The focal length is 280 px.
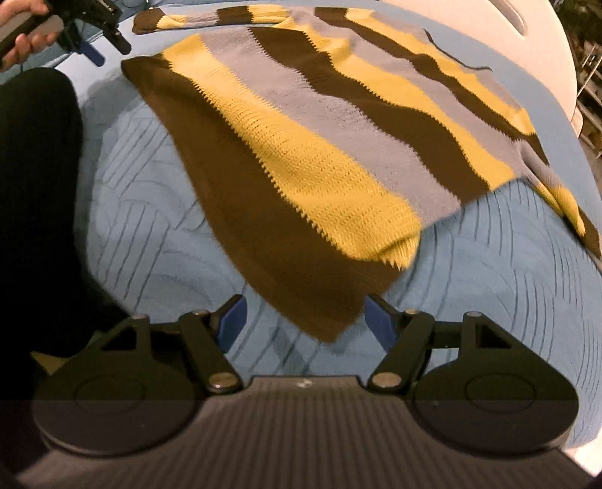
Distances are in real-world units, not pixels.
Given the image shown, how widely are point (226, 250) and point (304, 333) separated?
0.250ft

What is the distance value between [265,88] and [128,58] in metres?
0.261

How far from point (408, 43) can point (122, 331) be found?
571 millimetres

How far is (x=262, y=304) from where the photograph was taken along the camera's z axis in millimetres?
175

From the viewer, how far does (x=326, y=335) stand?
16.8cm

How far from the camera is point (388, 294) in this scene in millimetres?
186

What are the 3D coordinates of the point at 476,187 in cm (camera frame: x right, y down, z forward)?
(17.2, -5.5, 24.1)

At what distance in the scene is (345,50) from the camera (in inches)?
13.09

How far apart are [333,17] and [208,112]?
1.309ft

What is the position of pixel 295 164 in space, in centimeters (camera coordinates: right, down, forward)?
(-0.8, -6.0, 21.3)

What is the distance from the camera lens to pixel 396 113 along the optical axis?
10.60 inches

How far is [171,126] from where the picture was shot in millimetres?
231

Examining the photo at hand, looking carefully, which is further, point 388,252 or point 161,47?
point 161,47

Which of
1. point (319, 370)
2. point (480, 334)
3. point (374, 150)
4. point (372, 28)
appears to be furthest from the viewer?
point (372, 28)

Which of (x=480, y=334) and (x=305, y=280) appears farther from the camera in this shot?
(x=305, y=280)

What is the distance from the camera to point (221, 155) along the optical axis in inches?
8.56

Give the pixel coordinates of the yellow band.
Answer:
[399,248]

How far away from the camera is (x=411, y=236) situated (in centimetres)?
19.8
